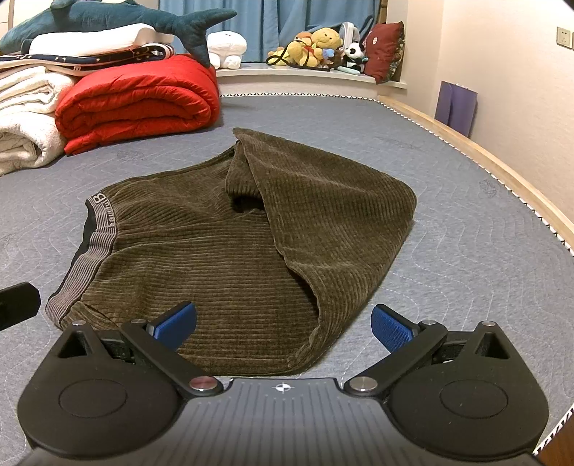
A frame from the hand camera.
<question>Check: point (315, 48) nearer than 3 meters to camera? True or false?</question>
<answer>True</answer>
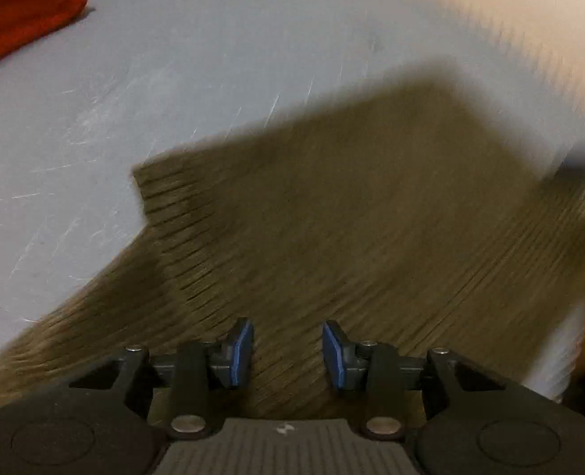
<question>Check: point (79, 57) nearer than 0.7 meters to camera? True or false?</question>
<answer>True</answer>
